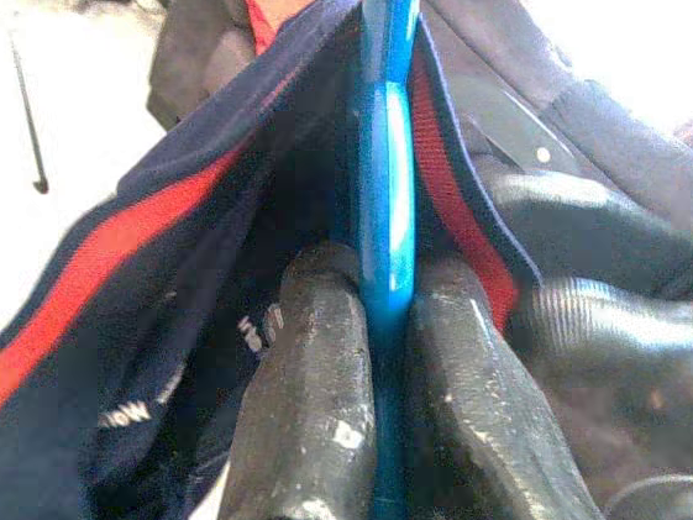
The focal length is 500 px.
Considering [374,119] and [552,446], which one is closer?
[552,446]

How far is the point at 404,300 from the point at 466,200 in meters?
0.031

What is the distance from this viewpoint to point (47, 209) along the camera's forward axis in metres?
0.947

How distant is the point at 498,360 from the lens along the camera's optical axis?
0.063m

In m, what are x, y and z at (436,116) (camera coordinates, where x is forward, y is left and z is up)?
(0.093, -0.017, 0.027)

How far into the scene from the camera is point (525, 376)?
63mm

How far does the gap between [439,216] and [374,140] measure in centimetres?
2.5

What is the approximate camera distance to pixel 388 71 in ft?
0.280

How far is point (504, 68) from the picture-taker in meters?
0.858

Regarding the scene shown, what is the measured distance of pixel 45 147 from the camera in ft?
3.402

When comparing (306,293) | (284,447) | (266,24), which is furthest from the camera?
(266,24)

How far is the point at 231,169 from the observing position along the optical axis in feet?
0.330

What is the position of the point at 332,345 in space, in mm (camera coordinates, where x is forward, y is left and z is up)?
(63, 2, -11)

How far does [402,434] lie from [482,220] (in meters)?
0.047

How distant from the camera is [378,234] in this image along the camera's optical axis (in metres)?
0.076

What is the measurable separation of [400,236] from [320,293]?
0.015m

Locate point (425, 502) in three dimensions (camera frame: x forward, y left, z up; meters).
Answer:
(0.062, -0.010, -0.031)

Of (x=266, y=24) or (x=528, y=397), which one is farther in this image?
(x=266, y=24)

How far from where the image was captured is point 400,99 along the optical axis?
0.281 ft

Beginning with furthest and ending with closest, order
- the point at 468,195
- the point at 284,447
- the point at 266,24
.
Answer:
the point at 266,24 > the point at 468,195 > the point at 284,447

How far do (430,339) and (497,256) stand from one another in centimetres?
4.2

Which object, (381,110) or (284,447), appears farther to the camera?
(381,110)
